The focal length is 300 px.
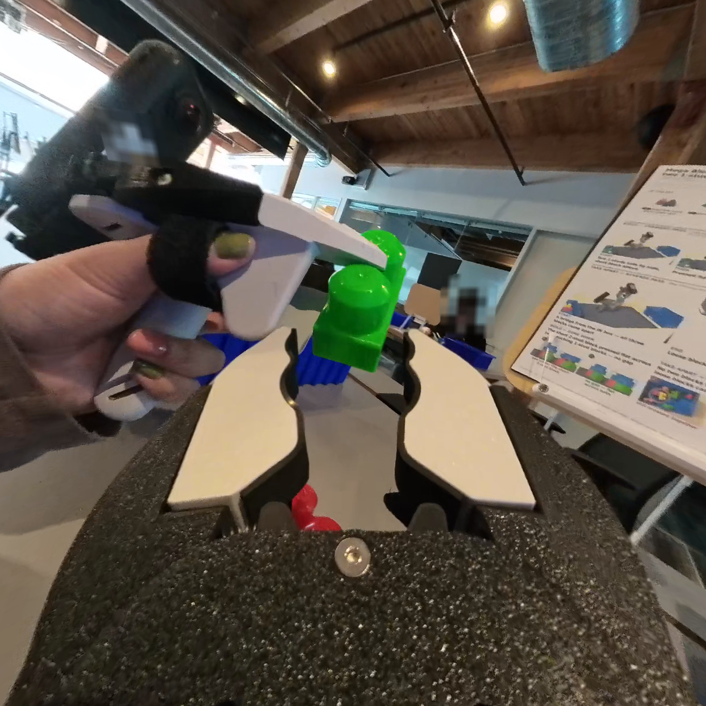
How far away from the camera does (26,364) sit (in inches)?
4.43

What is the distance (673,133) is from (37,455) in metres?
3.219

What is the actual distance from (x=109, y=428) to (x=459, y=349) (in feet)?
6.413

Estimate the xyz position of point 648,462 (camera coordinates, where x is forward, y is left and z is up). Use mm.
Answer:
(1171, -1166, -434)

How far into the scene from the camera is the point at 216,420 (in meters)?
0.079

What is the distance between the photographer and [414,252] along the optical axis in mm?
4899

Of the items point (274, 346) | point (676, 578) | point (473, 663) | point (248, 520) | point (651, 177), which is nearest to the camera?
point (473, 663)

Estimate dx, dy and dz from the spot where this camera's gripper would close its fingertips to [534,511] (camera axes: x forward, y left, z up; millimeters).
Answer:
(-84, -37, -42)

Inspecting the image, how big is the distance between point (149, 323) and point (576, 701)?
0.170 metres

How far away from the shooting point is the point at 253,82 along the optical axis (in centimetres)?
401.9

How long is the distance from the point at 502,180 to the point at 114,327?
4.924 m

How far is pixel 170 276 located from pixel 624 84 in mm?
4220

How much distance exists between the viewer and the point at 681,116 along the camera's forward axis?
1.910 metres

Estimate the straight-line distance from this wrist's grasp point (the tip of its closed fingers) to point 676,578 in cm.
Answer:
61.8

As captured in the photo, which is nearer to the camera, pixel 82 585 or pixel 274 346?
pixel 82 585

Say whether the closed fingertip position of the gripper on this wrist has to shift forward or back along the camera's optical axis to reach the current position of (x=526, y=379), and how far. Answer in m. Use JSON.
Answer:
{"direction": "forward", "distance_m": 0.312}

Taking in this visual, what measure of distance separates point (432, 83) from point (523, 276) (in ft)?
7.927

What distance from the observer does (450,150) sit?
14.487 feet

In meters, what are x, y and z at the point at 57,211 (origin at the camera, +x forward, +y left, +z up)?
(0.140, 0.139, 0.066)

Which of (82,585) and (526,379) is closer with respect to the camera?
(82,585)

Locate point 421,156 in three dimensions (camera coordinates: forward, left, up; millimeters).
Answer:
(4754, -1107, 3155)

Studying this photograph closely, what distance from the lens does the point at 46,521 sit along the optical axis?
0.176 metres

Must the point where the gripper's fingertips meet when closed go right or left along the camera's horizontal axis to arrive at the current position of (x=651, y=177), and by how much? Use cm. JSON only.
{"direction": "right", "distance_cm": 49.4}

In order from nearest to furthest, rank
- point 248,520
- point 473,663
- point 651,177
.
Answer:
point 473,663 → point 248,520 → point 651,177

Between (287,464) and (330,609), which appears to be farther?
(287,464)

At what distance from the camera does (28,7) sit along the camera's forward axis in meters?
4.088

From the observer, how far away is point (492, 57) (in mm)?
2836
